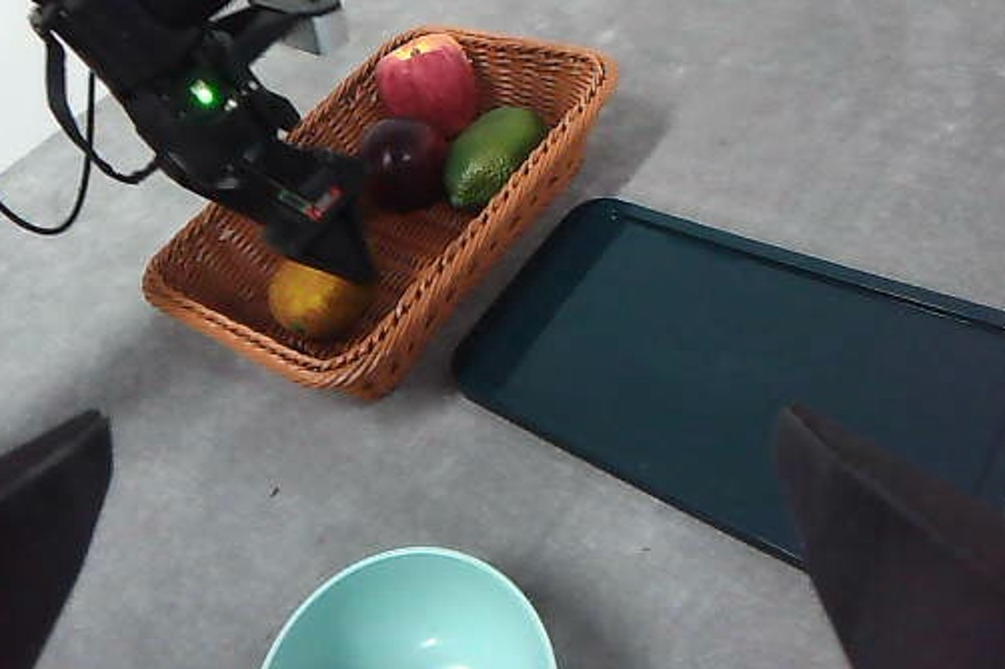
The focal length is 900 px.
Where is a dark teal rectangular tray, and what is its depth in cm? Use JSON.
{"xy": [651, 343], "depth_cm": 48.4}
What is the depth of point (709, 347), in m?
0.47
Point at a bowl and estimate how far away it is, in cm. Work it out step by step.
Position in the image: (423, 623)
Endpoints: (287, 624), (541, 624)
Apparent size = 541 - 287 = 254 px
Physical size: about 10.7 cm
Distance = focal length * physical size / apparent size = 900 * 10.7 / 254 = 37.9 cm
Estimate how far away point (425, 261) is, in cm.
57.0
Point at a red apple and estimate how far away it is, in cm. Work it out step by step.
Position in the image: (423, 77)
Endpoints: (392, 111), (471, 65)
Apparent size = sqrt((471 - 392)^2 + (111 - 65)^2) = 91 px
Physical size: about 6.3 cm
Distance = focal length * physical size / apparent size = 900 * 6.3 / 91 = 62.3 cm
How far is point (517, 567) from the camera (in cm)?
42.1
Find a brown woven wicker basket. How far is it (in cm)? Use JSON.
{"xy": [219, 277], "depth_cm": 58.6}
